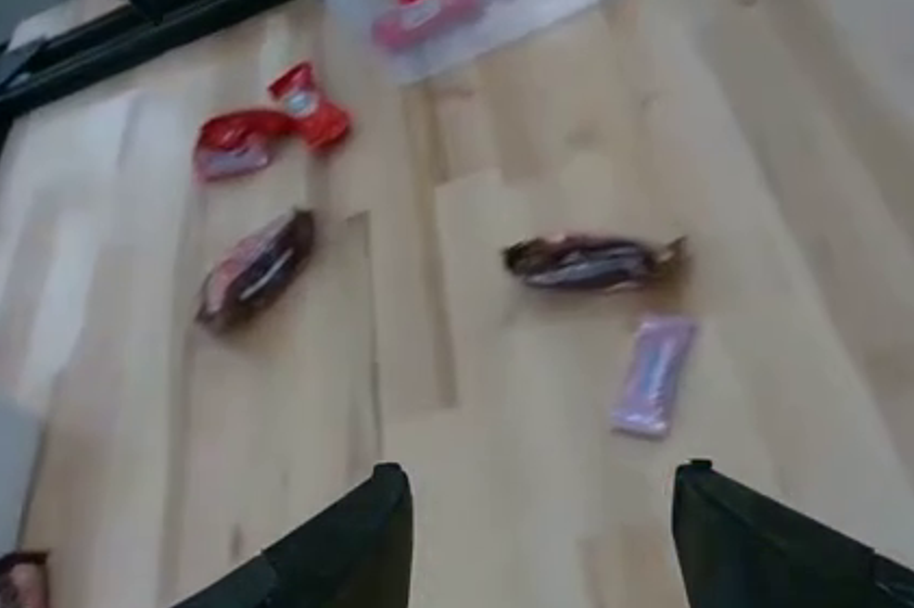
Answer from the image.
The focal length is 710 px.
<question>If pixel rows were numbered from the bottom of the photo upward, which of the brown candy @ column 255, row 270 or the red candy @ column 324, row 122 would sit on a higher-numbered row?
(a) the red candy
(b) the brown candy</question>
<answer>a</answer>
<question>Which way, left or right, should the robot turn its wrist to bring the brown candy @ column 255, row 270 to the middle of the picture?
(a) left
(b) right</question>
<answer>a</answer>
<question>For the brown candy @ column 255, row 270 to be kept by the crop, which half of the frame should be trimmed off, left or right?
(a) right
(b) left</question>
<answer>a</answer>
